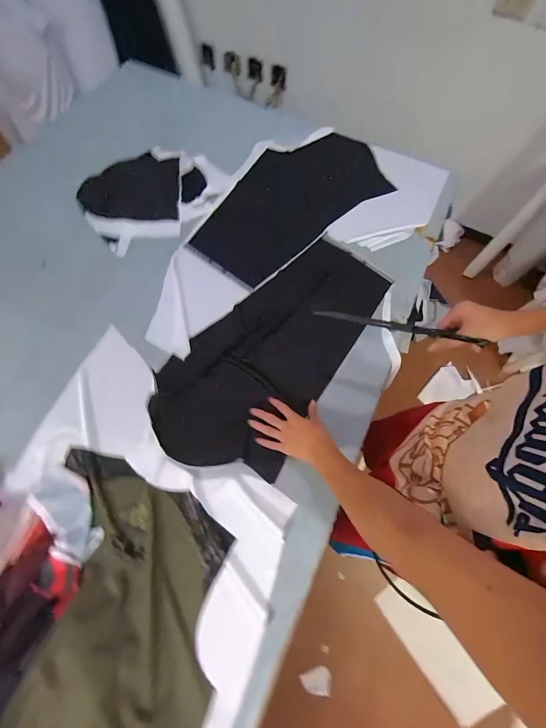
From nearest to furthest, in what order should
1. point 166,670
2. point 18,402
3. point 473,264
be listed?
point 166,670, point 18,402, point 473,264

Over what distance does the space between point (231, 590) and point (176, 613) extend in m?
0.101

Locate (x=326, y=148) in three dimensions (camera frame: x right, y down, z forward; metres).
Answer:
(0.177, -0.705, 0.979)

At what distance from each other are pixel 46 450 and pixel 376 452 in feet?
2.442

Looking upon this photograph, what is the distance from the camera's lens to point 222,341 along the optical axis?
2.297ft

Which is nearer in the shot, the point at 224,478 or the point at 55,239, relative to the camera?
the point at 224,478

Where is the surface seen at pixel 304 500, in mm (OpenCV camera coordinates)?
(60, 260, 571)

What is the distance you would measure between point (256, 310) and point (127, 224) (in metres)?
0.464

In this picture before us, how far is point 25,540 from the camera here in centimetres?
52.7

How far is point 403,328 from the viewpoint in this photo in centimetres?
54.7

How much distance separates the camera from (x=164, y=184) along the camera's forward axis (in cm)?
94.5

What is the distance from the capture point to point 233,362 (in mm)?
686

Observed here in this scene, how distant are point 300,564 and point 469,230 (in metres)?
1.970

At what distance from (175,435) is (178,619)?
30.7cm

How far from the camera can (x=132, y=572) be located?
1.710ft

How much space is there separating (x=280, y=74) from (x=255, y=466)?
7.021 feet

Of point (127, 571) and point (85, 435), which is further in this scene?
point (85, 435)

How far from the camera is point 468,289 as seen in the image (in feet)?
5.823

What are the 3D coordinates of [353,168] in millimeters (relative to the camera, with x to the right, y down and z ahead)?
(267, -648, 990)

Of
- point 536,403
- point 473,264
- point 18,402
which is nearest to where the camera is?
point 536,403

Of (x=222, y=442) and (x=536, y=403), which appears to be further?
(x=222, y=442)

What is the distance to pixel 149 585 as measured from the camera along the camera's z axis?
0.519m

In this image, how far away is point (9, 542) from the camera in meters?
0.522
